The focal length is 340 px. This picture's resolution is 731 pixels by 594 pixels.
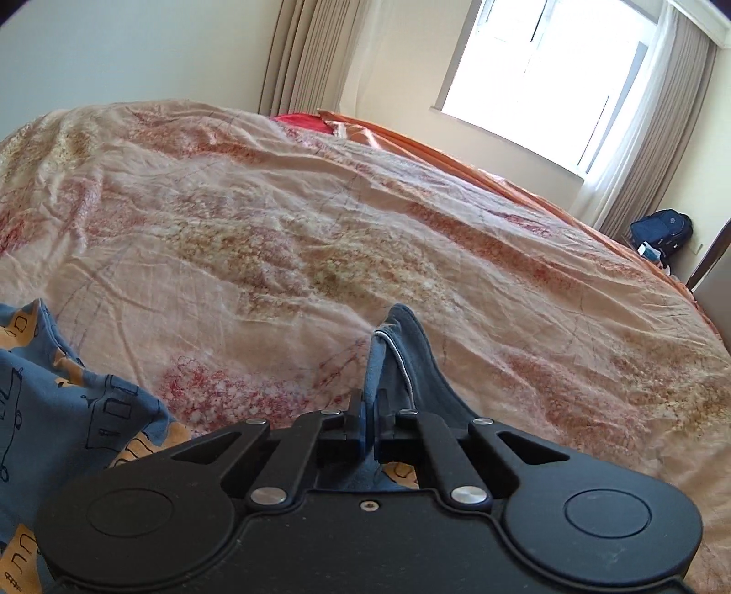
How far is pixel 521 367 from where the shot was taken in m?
0.28

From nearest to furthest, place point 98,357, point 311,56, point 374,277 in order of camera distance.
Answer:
point 98,357 < point 374,277 < point 311,56

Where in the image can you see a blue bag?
(659, 230)

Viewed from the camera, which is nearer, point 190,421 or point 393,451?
point 393,451

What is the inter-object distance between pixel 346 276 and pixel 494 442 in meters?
0.24

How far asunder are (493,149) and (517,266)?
2.21m

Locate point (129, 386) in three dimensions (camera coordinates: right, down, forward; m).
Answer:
(-0.125, 0.037, 0.143)

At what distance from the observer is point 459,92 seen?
217.0 cm

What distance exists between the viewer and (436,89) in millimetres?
2018

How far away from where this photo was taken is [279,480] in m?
0.06

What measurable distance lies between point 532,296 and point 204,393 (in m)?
0.34

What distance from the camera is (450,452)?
7.1 centimetres

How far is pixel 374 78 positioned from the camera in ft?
6.77

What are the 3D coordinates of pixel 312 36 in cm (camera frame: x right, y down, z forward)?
(-40.8, -199.8, 181.4)

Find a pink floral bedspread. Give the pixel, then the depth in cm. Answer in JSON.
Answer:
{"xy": [365, 219], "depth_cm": 38.7}

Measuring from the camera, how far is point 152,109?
1.528 ft

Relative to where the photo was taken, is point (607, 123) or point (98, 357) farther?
point (607, 123)

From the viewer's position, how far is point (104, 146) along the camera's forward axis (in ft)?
1.19

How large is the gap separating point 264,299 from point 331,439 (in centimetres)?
19.8

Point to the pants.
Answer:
(55,402)
